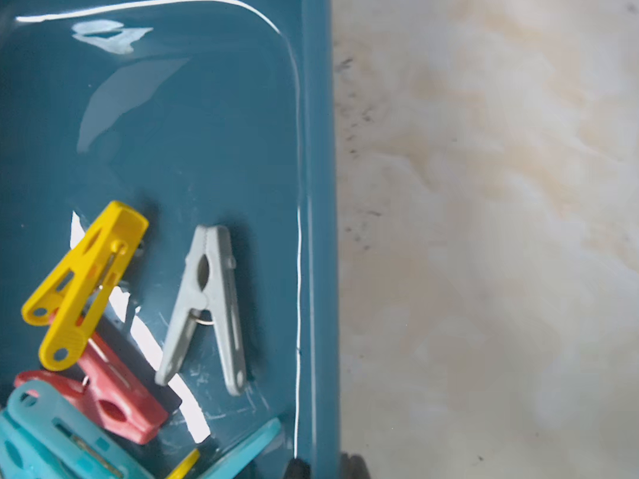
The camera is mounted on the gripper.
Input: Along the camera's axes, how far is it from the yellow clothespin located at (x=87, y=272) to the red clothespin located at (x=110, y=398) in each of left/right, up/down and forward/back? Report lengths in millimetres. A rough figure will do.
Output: right: 6, then down: 41, then forward: 4
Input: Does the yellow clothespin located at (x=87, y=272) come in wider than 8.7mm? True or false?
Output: true
